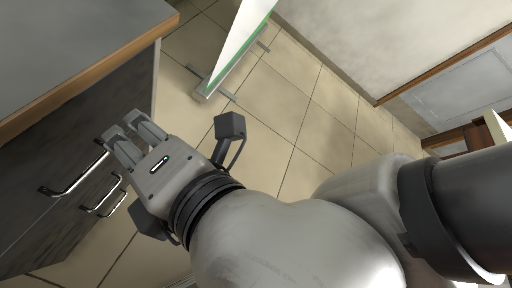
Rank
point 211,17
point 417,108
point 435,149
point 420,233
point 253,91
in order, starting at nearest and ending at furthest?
point 420,233 → point 253,91 → point 211,17 → point 417,108 → point 435,149

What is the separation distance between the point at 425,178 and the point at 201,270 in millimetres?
125

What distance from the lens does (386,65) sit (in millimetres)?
1812

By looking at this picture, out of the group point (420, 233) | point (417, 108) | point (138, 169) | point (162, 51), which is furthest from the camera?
point (417, 108)

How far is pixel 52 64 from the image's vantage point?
20.2cm

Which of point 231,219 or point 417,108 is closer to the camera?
point 231,219

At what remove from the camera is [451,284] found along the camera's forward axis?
9.3 centimetres

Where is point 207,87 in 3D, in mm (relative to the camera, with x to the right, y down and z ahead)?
(-260, -303, 1044)

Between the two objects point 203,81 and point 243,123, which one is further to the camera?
point 203,81

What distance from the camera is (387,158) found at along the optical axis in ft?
0.377

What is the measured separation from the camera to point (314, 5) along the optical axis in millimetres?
1670

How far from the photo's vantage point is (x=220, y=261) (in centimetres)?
9.9

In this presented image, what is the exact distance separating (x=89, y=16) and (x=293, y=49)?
1851 mm

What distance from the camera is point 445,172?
9.3 centimetres

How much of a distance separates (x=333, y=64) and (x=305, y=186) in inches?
54.01

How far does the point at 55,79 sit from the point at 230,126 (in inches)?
7.44

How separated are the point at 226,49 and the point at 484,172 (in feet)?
3.115

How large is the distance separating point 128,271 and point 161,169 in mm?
832

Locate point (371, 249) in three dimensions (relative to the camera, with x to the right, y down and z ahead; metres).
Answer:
(0.058, 0.053, 0.097)

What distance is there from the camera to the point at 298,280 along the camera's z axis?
80 millimetres

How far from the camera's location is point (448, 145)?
2.188m

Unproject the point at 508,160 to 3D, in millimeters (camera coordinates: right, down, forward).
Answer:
(99, 6, 76)
